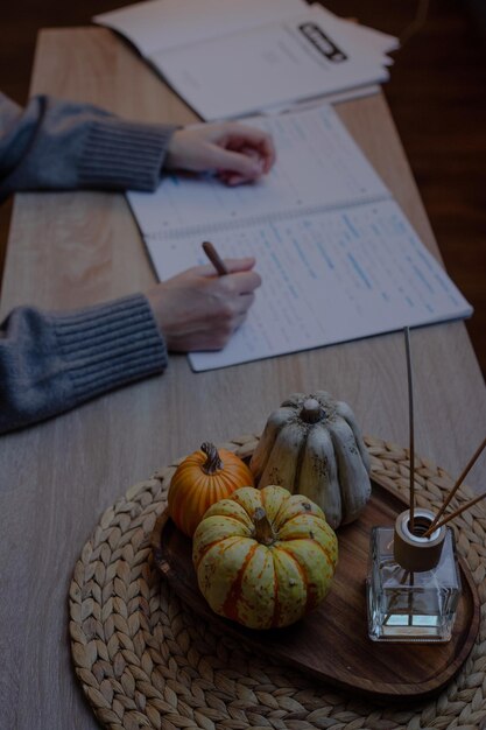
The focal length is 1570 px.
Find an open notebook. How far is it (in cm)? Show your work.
Position in the image: (303, 245)
Opposite edges: (128, 194), (471, 308)
Span in pixels = sqrt((471 - 128)**2 + (308 - 194)**2) = 361 px
Physical span ~ 37.1 cm
Depth = focal length * physical span / span in pixels = 1570 * 37.1 / 361 = 161.3 cm
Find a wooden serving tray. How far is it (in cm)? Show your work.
Position in the image: (340, 618)
Opposite edges: (154, 557), (464, 658)
Span in pixels = sqrt((464 - 154)**2 + (658 - 557)**2) = 326 px
Physical span ~ 24.6 cm
Depth = focal length * physical span / span in pixels = 1570 * 24.6 / 326 = 118.5 cm
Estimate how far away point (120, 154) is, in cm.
169.1
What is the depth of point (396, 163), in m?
1.73
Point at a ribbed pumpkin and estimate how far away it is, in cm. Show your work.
Position in the image: (265, 556)
Opposite edges: (196, 570), (337, 542)
Span in pixels = sqrt((337 - 196)**2 + (570 - 542)**2) = 144 px
Physical span ~ 10.6 cm
Depth = focal length * physical span / span in pixels = 1570 * 10.6 / 144 = 115.6 cm
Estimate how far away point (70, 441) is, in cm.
139.7
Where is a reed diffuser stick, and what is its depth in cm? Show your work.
Position in the image: (411, 427)
Opposite edges: (407, 327), (411, 532)
Span in pixels = sqrt((411 - 407)**2 + (532 - 327)**2) = 205 px
Physical span ~ 15.3 cm
Depth = focal length * physical span / span in pixels = 1570 * 15.3 / 205 = 117.2 cm
